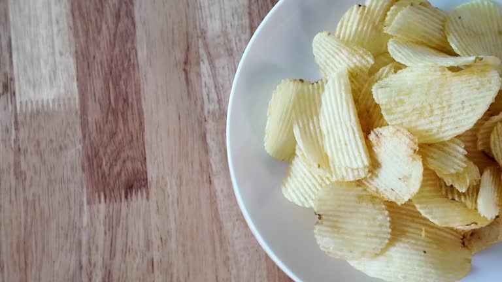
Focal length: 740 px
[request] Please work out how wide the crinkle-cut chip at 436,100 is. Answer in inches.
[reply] I'd say 1.4 in.
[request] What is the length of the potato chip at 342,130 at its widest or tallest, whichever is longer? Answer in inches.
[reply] Maybe 2.1 in.
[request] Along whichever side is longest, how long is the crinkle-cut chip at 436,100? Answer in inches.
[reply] It comes to about 2.2 in.
